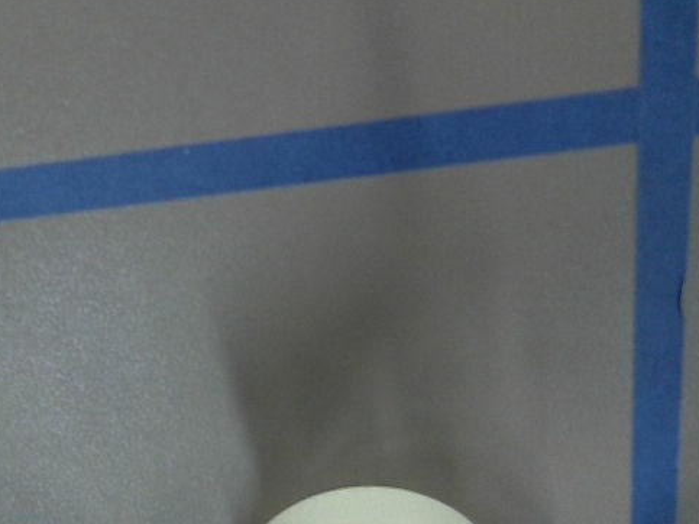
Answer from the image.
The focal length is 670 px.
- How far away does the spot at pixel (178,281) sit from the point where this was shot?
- 14.9 centimeters
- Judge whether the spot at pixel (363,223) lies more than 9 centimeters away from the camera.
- yes
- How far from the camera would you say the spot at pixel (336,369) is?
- 15.5 centimeters
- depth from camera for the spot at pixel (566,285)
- 14.8 centimeters
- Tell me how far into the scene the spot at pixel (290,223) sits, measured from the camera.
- 14.4 centimeters
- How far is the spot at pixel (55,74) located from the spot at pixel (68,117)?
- 0.9 centimeters
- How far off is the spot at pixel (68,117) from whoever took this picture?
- 13.8 centimeters
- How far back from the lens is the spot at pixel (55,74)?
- 13.5 centimeters
